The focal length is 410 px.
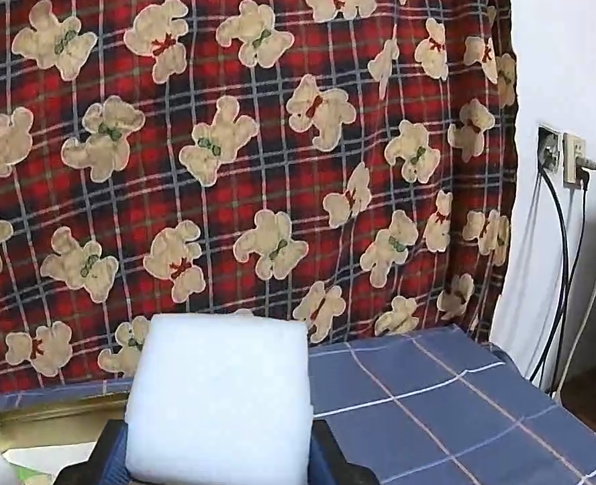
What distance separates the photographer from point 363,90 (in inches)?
15.61

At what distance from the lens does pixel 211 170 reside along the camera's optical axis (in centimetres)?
37.1

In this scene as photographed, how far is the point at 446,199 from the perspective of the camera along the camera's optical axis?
0.497m

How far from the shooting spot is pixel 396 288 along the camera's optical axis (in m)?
0.489

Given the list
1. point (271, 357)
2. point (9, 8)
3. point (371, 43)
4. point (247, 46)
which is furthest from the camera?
point (371, 43)

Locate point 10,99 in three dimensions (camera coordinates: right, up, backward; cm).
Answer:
(-22.5, 13.3, -26.7)

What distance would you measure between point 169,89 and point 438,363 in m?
0.392

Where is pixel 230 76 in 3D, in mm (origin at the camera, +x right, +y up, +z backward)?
(-55, 156, -360)

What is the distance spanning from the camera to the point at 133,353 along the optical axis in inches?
14.91

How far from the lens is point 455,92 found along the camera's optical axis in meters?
0.467

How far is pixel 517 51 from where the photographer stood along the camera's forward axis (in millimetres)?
519

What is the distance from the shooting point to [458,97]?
46.7 centimetres

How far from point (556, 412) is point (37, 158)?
54.2 cm

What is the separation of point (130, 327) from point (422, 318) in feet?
1.182

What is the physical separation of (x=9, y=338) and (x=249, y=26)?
1.241 ft

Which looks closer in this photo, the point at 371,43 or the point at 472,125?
the point at 371,43

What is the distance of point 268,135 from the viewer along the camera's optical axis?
15.12 inches

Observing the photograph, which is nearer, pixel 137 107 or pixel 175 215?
pixel 137 107

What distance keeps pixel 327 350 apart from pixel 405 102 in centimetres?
29.5

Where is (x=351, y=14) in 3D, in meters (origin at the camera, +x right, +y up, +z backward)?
(0.066, 0.238, -0.382)

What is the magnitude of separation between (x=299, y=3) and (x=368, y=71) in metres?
0.096

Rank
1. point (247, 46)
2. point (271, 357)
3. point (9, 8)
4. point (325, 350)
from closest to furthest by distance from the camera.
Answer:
point (271, 357) < point (9, 8) < point (247, 46) < point (325, 350)
